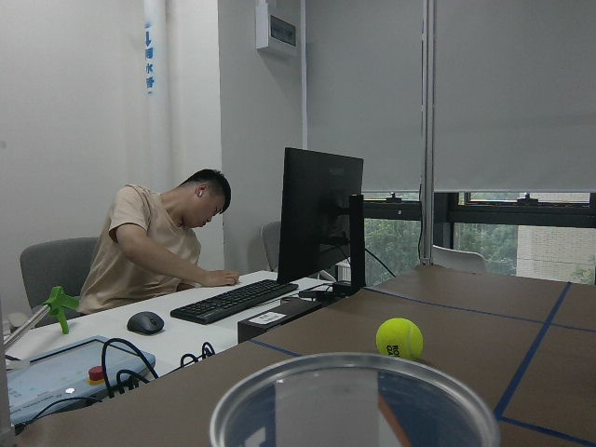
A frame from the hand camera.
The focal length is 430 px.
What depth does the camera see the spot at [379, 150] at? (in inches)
~103.8 in
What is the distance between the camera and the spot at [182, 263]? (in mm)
~1468 mm
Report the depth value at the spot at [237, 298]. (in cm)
~130.8 cm
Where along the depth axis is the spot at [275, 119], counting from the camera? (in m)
~2.704 m
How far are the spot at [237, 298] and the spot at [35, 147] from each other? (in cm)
~159.3 cm
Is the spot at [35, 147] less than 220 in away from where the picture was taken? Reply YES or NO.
YES
